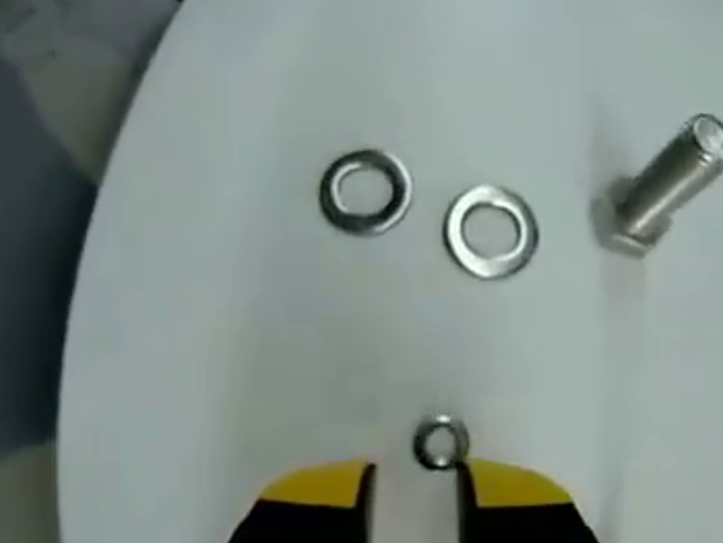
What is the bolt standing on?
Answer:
A white surface.
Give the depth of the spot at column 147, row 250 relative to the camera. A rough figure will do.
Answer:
Approximately 167 mm
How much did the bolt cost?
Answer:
Can't tell from the photo.
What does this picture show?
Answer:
A gripper with yellow and black fingers is over a white surface holding three metal rings and a metal bolt.
